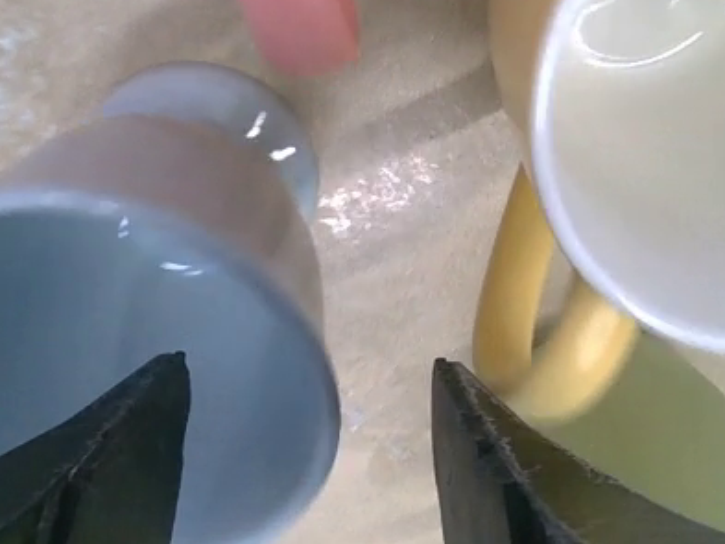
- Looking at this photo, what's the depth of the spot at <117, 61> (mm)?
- 203mm
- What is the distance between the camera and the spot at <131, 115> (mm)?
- 184mm
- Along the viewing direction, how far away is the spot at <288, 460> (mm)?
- 153mm
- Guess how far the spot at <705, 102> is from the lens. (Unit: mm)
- 191mm
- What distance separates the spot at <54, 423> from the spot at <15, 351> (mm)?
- 18mm
